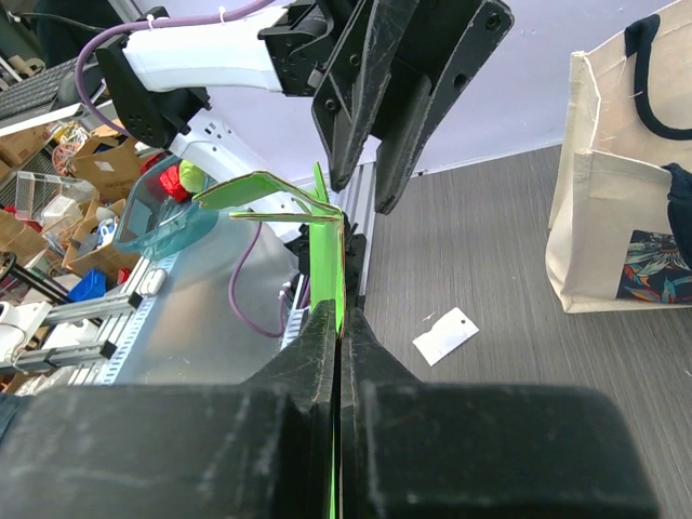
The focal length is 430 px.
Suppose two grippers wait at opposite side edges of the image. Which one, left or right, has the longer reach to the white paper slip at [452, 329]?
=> left
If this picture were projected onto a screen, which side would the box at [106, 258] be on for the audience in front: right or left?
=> left
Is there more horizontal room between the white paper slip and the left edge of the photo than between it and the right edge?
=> yes
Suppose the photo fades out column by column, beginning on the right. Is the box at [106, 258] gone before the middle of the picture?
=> no
